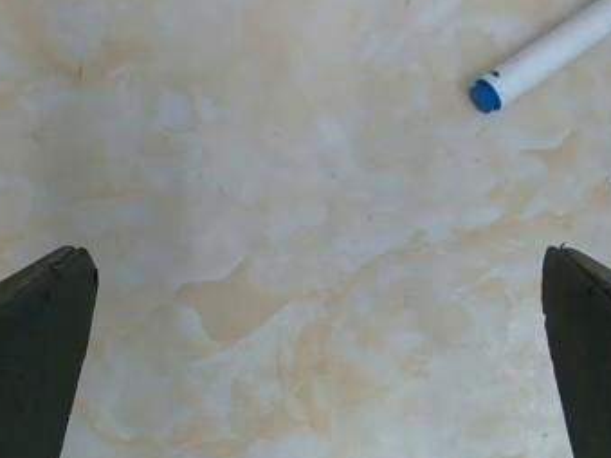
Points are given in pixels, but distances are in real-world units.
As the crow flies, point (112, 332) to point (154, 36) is 11.8 cm.
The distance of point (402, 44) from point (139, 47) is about 10.8 cm.
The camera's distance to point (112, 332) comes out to 30.3 cm.
